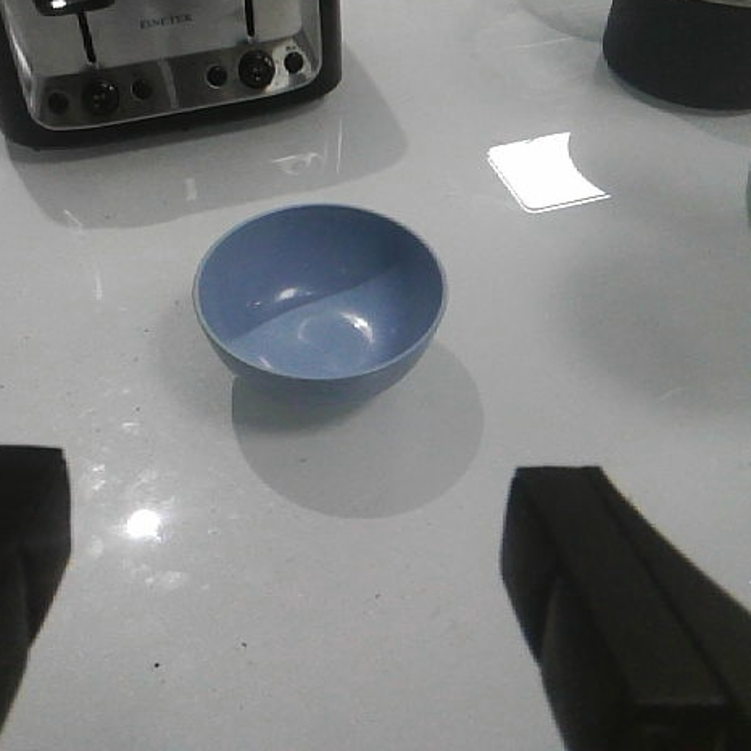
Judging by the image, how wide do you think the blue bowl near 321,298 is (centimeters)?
13.1 cm, roughly.

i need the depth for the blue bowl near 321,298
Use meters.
Maybe 0.479 m.

